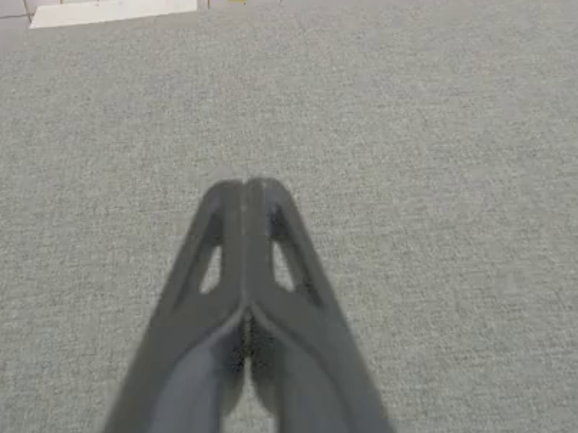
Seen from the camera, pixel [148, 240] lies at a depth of 25.8 cm.
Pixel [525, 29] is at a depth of 36.7 cm.
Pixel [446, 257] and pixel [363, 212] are 3.4 cm apart.
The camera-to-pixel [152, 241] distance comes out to 25.8 cm.
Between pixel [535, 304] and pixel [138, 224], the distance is 14.1 cm.
